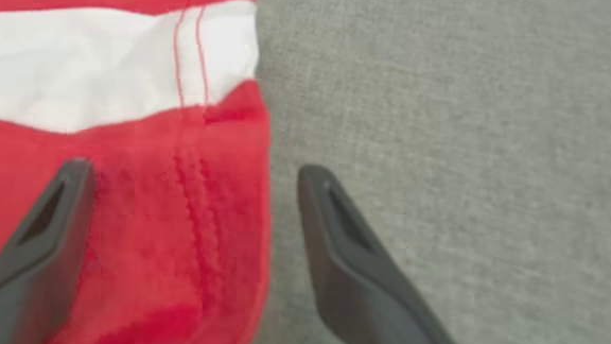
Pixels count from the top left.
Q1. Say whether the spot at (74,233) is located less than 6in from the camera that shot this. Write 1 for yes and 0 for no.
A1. 1

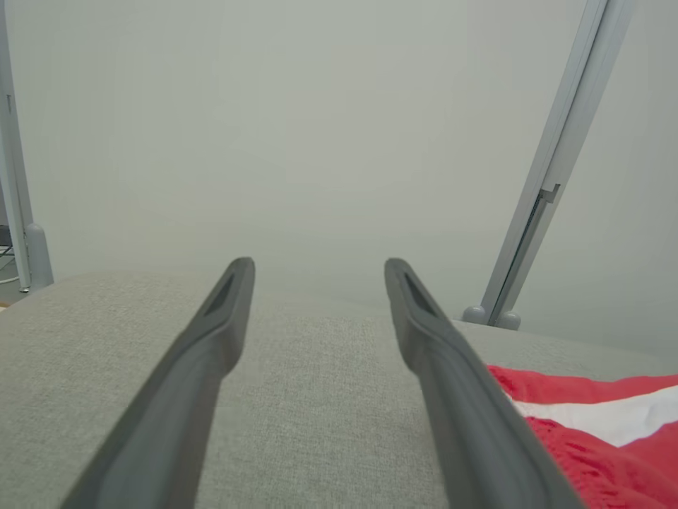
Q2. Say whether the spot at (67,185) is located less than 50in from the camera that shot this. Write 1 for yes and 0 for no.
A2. 1

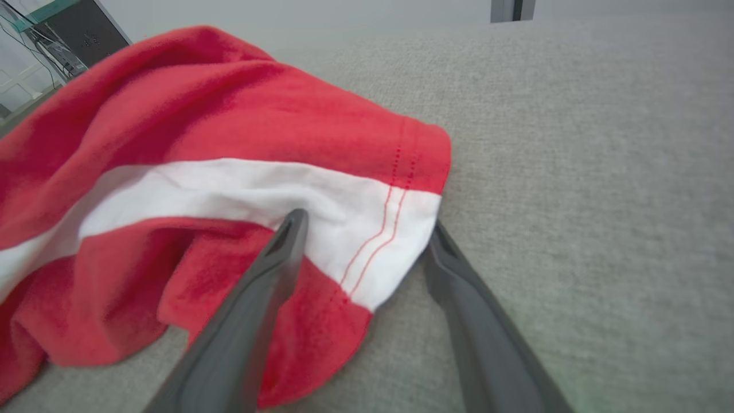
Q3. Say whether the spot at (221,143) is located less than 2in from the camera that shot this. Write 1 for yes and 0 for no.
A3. 0

